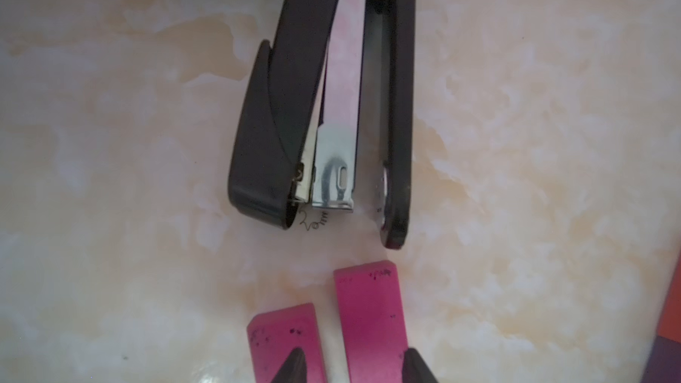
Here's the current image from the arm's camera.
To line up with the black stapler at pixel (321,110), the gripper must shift left.
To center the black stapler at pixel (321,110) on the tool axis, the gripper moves 1 centimeter left and 8 centimeters up.
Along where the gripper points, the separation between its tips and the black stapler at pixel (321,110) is 5 centimeters.
